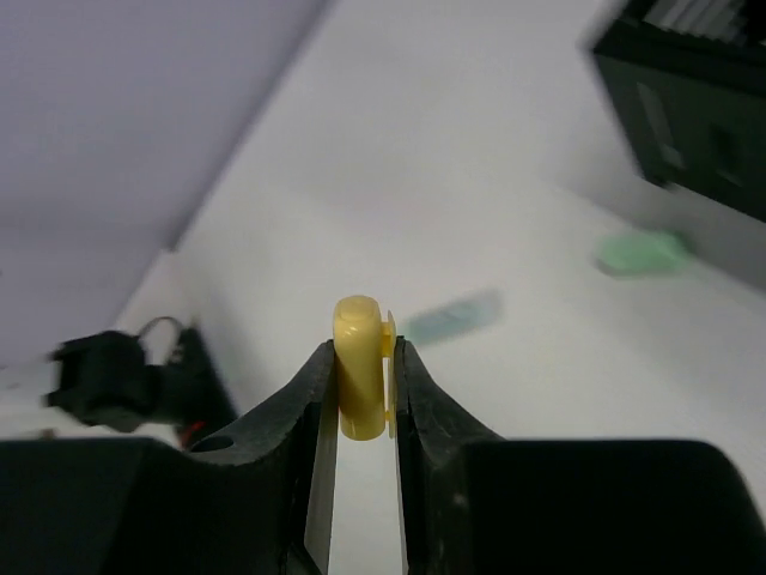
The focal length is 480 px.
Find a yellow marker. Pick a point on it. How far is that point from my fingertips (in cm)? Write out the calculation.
Where the fingertips would meet: pixel (368, 352), depth ≈ 14.9 cm
Yellow marker: pixel (365, 338), depth ≈ 13.3 cm
Ahead = object depth − fingertip depth = 13.3 − 14.9 = -1.6 cm
Right of the fingertips ≈ 0.0 cm
Down from the fingertips ≈ -0.6 cm
Straight-line distance = √(ahead² + right² + down²) = √((-1.6)² + 0.0² + (-0.6)²) = 1.7 cm
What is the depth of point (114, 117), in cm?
59.0
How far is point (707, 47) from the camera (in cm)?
18.7
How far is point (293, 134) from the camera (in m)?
0.617
